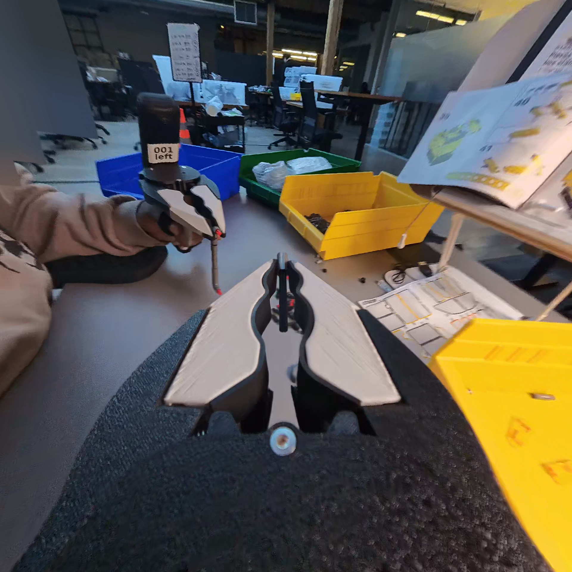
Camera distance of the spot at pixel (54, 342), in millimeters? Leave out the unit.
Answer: 286
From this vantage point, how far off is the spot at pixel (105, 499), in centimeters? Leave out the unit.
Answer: 4.3
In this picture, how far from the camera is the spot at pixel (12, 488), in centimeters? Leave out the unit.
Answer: 18.4
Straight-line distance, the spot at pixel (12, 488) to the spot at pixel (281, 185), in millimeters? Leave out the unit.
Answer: 618
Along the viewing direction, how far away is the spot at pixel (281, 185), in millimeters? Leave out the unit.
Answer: 603
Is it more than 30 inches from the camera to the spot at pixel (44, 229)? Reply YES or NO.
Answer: NO
